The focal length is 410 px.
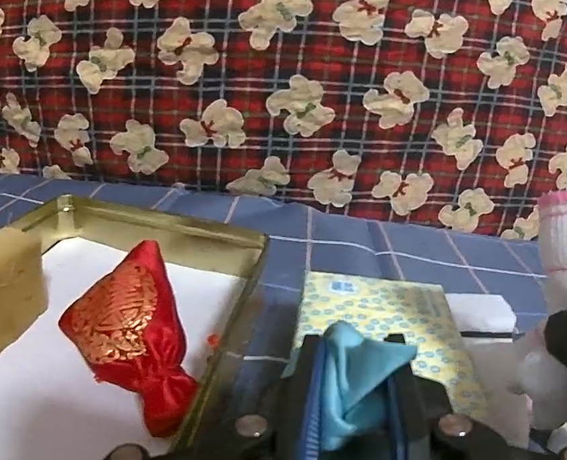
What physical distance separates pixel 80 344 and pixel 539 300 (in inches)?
16.22

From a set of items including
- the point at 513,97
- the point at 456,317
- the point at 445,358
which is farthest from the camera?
the point at 513,97

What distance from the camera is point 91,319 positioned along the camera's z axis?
0.209m

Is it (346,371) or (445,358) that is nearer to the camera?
(346,371)

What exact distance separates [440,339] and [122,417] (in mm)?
172

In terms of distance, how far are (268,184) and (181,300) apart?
0.248 metres

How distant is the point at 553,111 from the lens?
44.7cm

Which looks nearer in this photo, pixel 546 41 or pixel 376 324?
pixel 376 324

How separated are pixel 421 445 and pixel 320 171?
0.444 metres

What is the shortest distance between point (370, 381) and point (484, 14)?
475mm

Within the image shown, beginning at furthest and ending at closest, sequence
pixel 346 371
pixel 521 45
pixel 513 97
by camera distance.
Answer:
pixel 513 97 > pixel 521 45 > pixel 346 371

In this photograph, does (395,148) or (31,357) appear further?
(395,148)

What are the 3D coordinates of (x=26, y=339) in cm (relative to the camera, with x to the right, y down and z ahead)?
(-17.0, 6.7, 22.2)

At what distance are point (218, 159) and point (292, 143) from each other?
91 millimetres

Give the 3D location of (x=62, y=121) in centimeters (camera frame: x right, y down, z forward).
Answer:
(-29.1, -13.9, 46.4)

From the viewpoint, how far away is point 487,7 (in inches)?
15.46

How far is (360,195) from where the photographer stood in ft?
1.682

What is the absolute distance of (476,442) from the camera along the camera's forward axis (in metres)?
0.063

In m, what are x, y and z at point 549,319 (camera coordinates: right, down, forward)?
(0.101, 0.034, 0.131)

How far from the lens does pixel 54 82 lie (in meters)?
0.434

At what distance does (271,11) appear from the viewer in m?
0.399

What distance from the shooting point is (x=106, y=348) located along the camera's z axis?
0.649 ft

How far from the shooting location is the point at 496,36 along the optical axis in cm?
40.6
